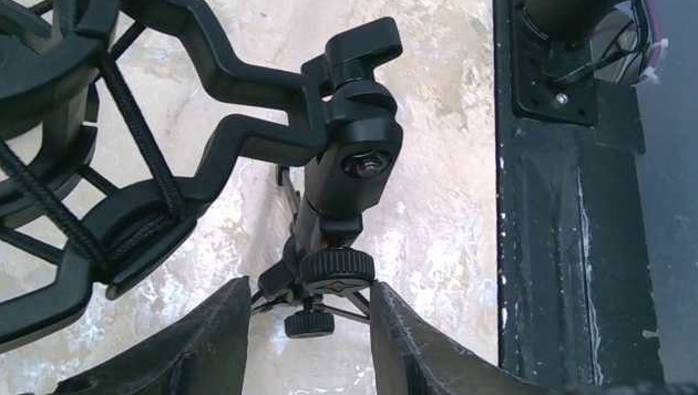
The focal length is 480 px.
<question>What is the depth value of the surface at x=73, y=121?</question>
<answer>I'd say 8.2 cm.</answer>
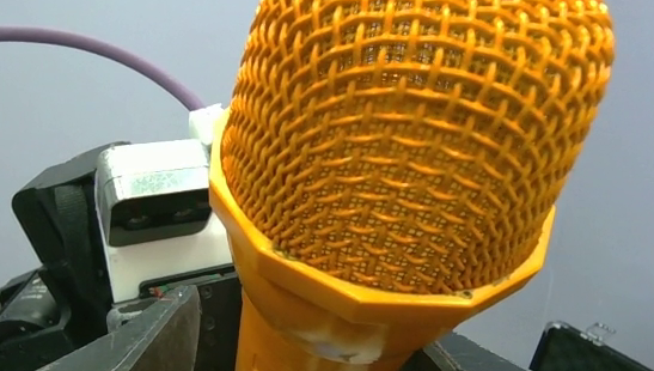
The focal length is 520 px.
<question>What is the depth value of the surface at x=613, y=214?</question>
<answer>I'd say 73.3 cm.</answer>
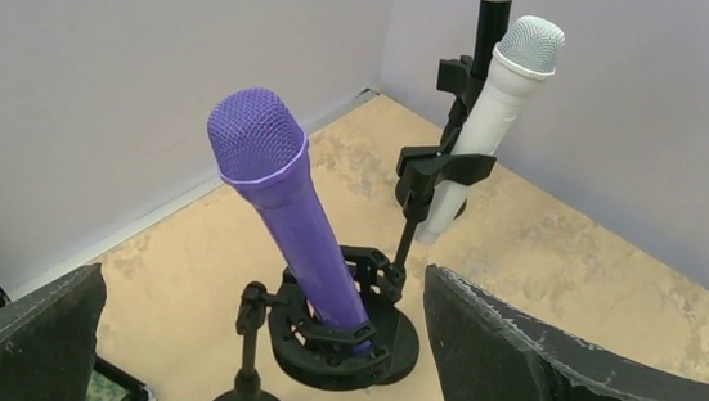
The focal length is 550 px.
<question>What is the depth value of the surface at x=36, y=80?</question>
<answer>I'd say 56.1 cm.</answer>
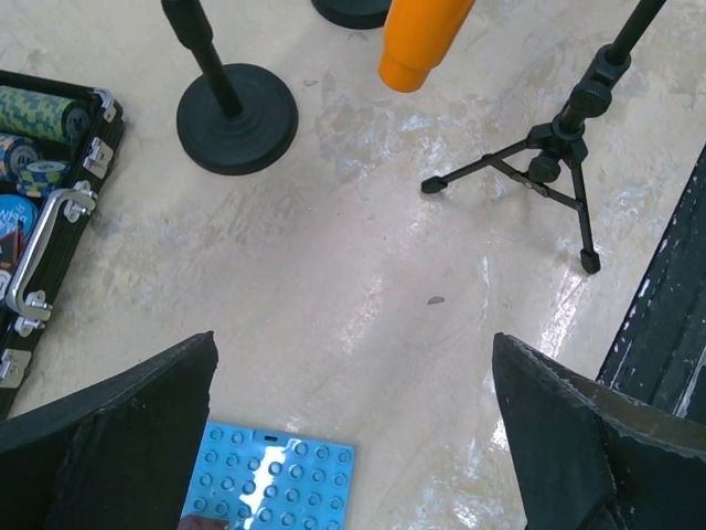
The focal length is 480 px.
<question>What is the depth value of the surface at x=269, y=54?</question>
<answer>I'd say 46.6 cm.</answer>
